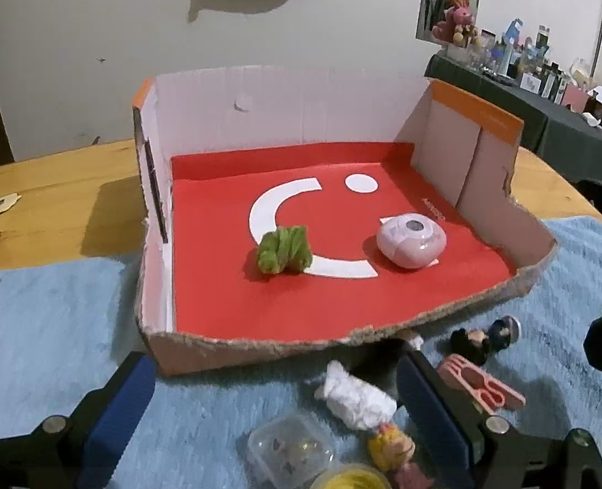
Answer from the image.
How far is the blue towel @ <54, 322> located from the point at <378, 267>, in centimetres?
about 23.0 cm
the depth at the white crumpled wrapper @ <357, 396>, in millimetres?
about 148 mm
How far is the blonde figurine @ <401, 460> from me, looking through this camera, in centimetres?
about 12.9 cm
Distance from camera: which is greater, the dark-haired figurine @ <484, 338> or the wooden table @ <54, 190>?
the wooden table
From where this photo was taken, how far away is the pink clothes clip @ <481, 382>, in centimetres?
about 16.5 cm
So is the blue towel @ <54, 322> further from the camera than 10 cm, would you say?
yes
